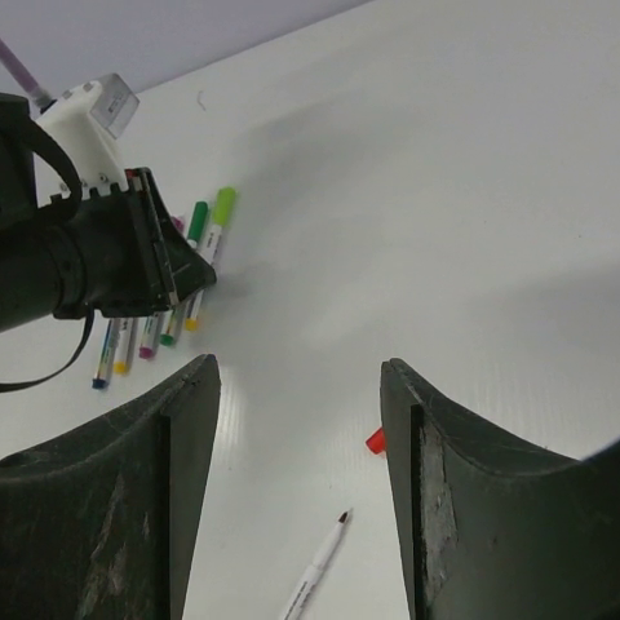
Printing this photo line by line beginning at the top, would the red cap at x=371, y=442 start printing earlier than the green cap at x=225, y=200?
No
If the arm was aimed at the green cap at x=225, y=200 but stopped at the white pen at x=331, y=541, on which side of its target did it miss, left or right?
Right
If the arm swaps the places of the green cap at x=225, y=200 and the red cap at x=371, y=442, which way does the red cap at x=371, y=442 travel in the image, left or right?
Left
